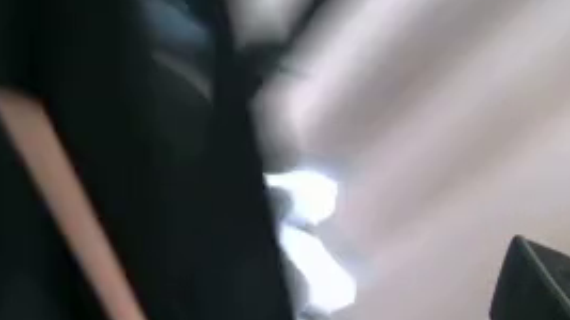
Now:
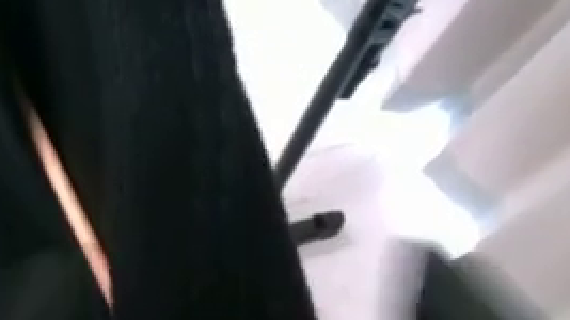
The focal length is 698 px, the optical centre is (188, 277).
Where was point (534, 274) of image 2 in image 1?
[373, 319]
